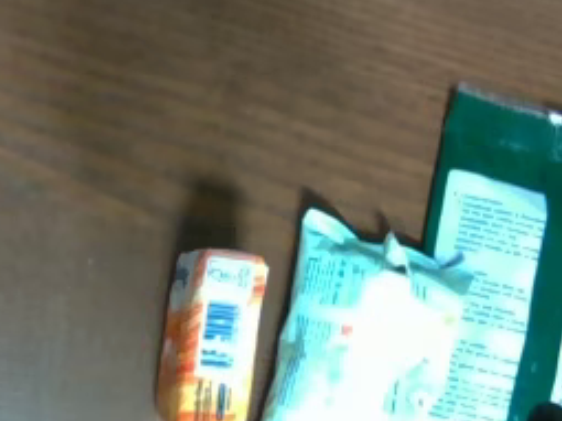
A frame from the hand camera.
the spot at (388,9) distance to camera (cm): 36.7
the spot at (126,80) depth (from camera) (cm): 32.4
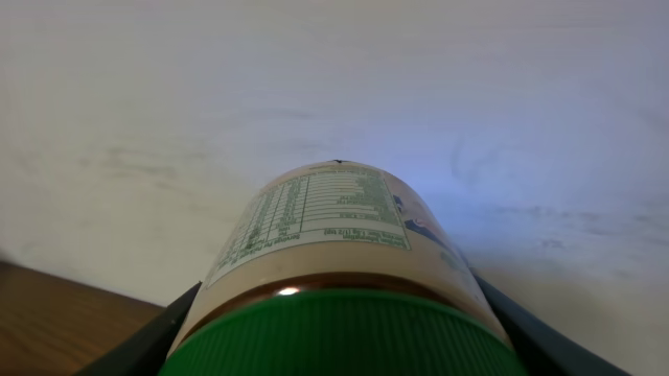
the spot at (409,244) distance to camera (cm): 7.3
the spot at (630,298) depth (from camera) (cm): 15.3
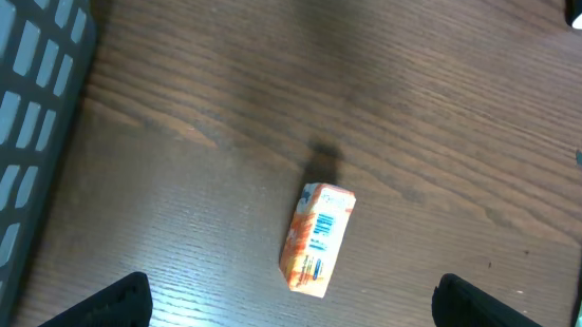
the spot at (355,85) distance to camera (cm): 29.5
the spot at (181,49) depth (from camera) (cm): 27.8
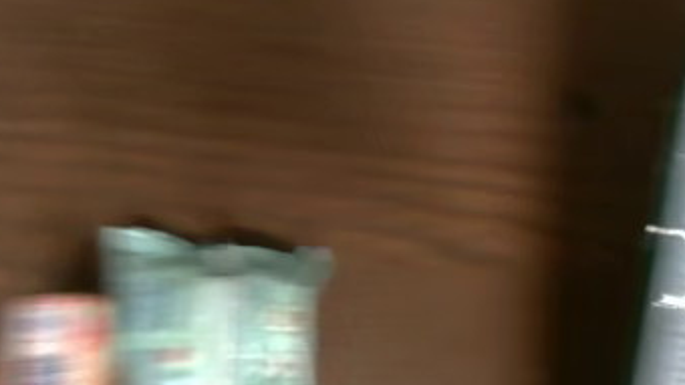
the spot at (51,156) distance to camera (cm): 27.8
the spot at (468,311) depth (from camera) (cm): 29.8
